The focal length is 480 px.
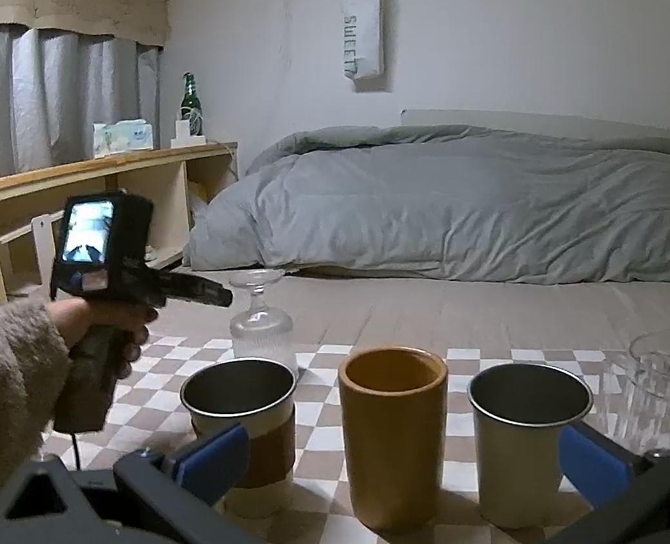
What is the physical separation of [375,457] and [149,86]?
1.665 metres

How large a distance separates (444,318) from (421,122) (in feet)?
2.587

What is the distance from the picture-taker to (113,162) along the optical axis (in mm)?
1001

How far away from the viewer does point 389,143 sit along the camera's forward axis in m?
1.423

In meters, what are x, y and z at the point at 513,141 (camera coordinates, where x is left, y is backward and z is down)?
(-0.517, -1.321, -0.394)

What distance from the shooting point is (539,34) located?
1.295 meters

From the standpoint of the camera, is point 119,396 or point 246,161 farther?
point 246,161

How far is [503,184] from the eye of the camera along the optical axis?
1.181 meters

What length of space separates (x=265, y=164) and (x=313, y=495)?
1211mm

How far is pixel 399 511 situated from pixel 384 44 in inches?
56.54

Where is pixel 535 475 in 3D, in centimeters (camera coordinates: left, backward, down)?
(-12.8, -27.4, 13.2)

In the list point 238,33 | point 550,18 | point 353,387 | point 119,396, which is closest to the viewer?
point 353,387

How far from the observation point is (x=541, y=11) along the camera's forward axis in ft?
4.168

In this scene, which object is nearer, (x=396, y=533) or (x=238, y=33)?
(x=396, y=533)

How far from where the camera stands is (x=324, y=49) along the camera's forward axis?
57.77 inches

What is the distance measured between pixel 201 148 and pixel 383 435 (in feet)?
4.221

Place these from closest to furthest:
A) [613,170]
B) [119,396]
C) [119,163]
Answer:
1. [119,396]
2. [119,163]
3. [613,170]

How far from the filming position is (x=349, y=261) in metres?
1.167

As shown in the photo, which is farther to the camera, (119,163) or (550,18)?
(550,18)

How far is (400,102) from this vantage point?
146.3 centimetres

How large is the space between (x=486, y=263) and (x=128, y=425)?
886mm

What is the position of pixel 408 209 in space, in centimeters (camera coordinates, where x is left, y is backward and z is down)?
(-17.9, -117.0, -15.6)

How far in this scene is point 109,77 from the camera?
133.8 centimetres
